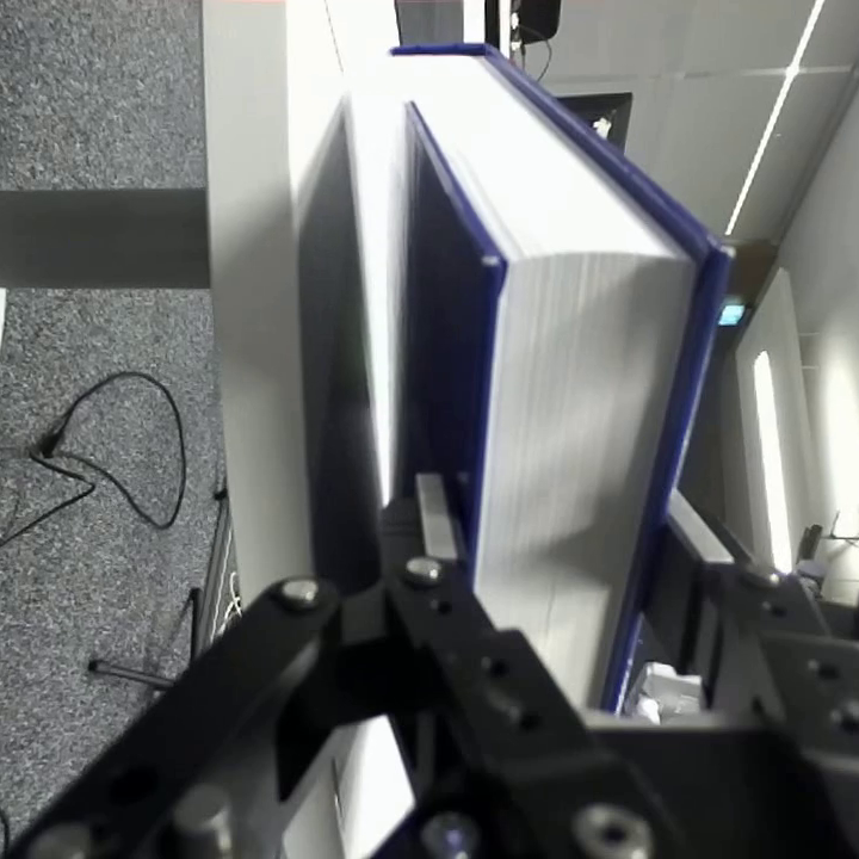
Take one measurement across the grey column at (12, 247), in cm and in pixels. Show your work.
True size ≈ 8.5 cm
Edge pixels: (12, 191), (12, 288)
Apparent size = 288 - 191 = 97 px
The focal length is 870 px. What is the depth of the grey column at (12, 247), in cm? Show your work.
Depth = focal length · true size / apparent size = 870 · 8.5 / 97 = 76.2 cm
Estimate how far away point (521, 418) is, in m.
0.141
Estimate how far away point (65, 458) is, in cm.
132.2
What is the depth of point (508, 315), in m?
0.131
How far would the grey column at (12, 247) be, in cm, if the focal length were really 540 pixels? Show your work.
Depth = focal length · true size / apparent size = 540 · 8.5 / 97 = 47.3 cm
